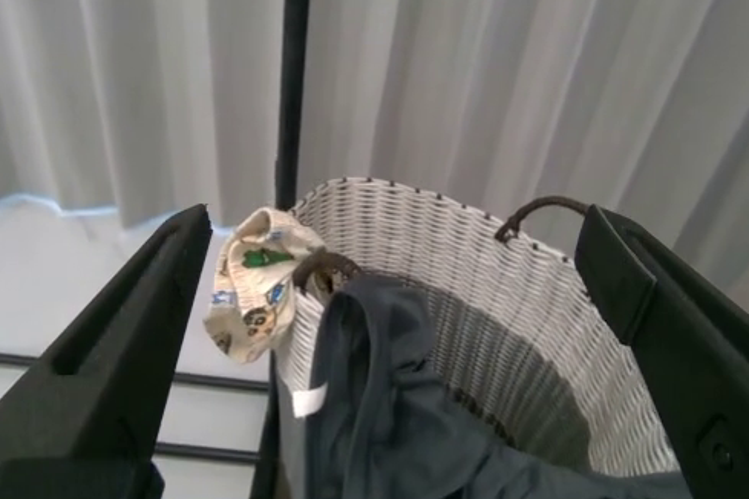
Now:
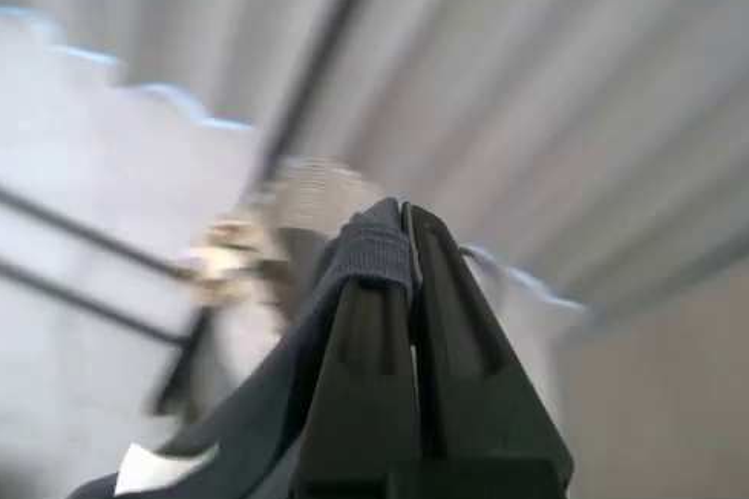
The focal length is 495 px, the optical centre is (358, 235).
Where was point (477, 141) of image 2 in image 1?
[498, 144]
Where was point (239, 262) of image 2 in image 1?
[283, 275]
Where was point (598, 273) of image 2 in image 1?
[690, 238]
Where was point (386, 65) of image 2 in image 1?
[377, 99]
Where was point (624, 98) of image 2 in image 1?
[631, 35]
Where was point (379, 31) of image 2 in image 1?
[357, 70]
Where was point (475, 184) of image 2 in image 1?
[515, 190]
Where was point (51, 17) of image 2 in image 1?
[50, 190]
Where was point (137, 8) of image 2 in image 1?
[122, 144]
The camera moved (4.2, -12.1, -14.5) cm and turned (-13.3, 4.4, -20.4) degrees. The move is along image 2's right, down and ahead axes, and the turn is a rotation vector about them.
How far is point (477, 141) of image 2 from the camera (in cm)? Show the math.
Match in image 1: (498, 144)
Lens distortion: small
Corrected for the turn = (498, 144) rotated by (13.3, -4.4, 20.4) degrees = (510, 75)
Disparity in y = 75 − 141 = -66 px
Pixels from centre = 75 − 235 = -160 px
Depth = (focal length × move down − pixels from centre × move ahead) / disparity = (495 × (-12.1) − (-160) × (-14.5)) / (-66) = (-5989.5 − 2320) / (-66) = -8309.5 / (-66) = 125.9 cm
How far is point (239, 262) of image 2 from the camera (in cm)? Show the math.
Match in image 1: (283, 275)
Lens distortion: small
Corrected for the turn = (283, 275) rotated by (13.3, -4.4, 20.4) degrees = (254, 125)
Disparity in y = 125 − 262 = -137 px
Pixels from centre = 125 − 235 = -110 px
Depth = (focal length × move down − pixels from centre × move ahead) / disparity = (495 × (-12.1) − (-110) × (-14.5)) / (-137) = (-5989.5 − 1595) / (-137) = -7584.5 / (-137) = 55.4 cm
